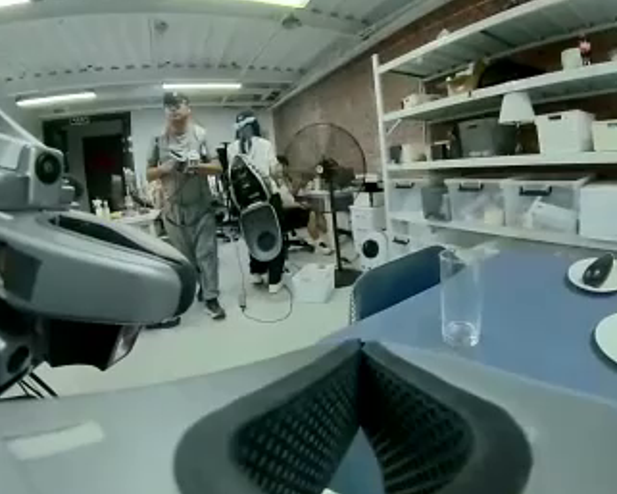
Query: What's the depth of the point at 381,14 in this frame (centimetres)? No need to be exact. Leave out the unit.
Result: 264
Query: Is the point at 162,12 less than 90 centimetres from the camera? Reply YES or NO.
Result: NO
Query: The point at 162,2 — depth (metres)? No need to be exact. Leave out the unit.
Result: 2.03
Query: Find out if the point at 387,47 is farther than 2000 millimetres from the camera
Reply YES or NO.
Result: YES
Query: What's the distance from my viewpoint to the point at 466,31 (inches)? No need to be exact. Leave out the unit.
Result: 50
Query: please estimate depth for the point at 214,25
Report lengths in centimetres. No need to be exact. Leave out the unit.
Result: 278
